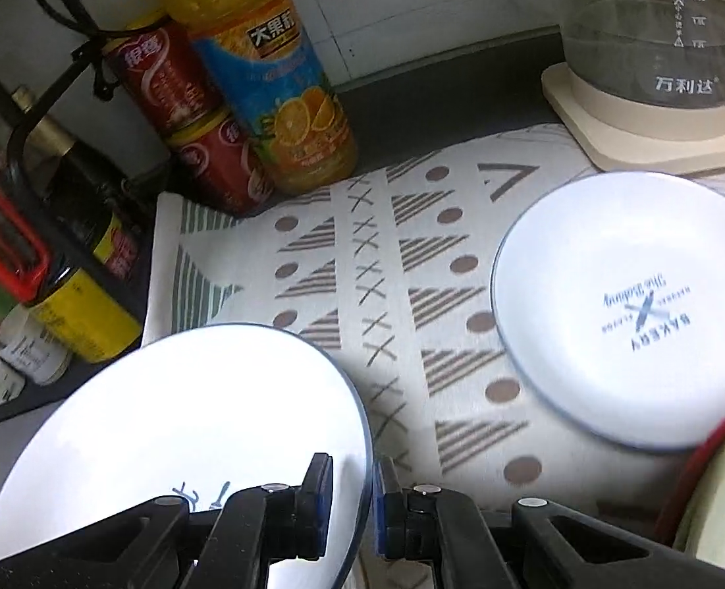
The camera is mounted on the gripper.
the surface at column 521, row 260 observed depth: 25.7cm
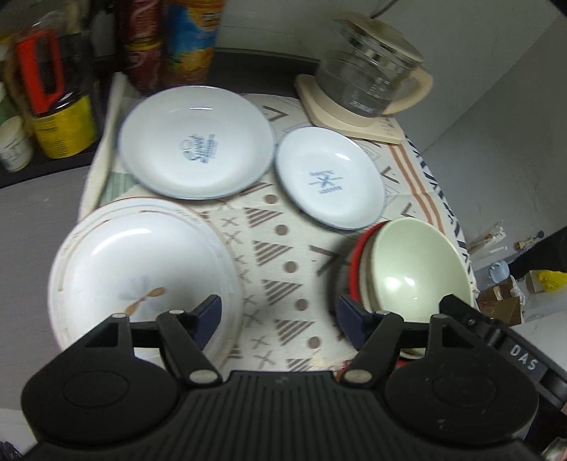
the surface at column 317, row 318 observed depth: 29.7cm
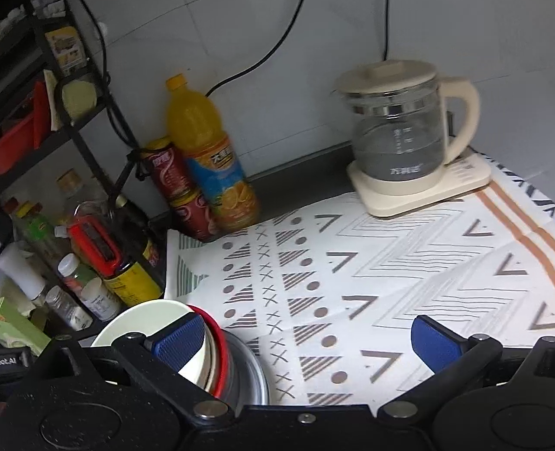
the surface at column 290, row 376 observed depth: 33.2cm
